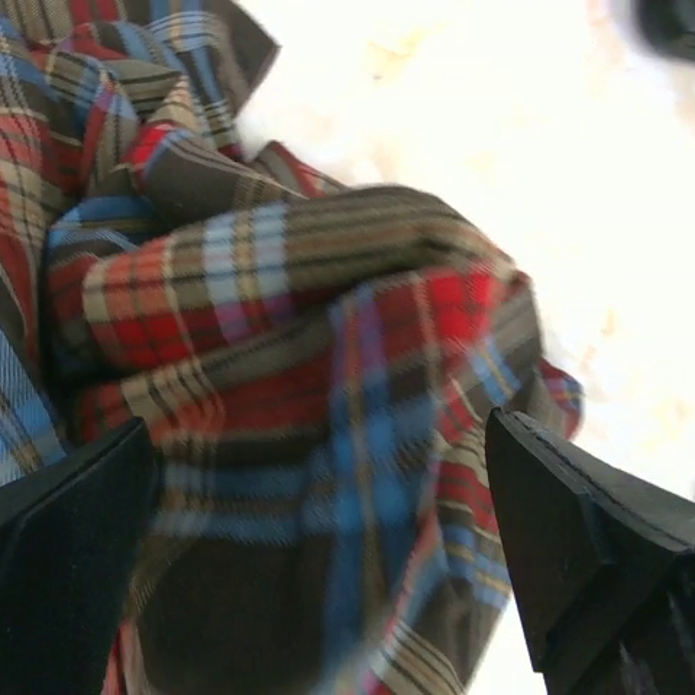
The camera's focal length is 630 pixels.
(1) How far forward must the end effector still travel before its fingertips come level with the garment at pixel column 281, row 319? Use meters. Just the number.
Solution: 0.021
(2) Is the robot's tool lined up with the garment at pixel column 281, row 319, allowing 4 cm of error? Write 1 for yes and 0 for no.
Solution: 1
